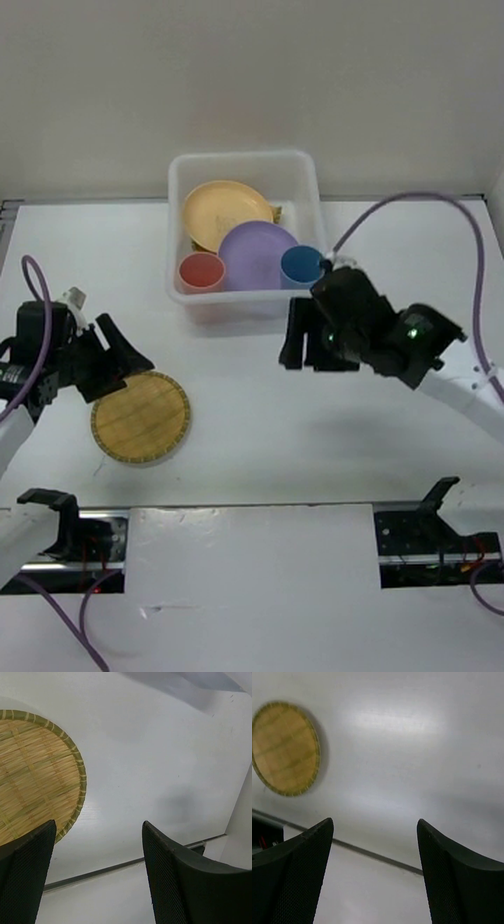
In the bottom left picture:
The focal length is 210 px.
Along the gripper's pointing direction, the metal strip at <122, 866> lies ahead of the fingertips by 9 cm.
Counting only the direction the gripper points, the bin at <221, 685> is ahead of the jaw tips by 28 cm.
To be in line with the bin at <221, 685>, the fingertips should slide 19 cm right.
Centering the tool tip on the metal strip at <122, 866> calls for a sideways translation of 4 cm right.
